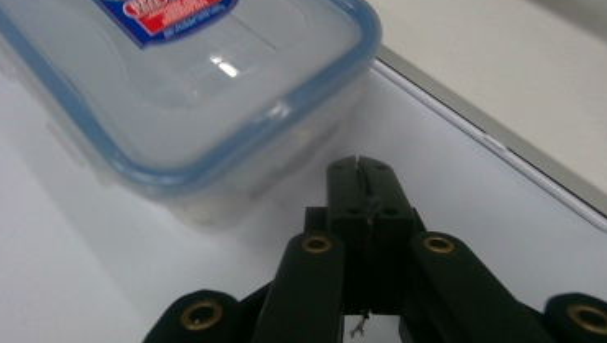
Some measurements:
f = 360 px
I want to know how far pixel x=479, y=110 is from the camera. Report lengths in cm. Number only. 13.9
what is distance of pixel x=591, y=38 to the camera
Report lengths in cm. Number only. 15.8
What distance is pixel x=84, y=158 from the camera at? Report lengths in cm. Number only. 14.3
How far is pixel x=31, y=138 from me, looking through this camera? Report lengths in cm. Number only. 14.7
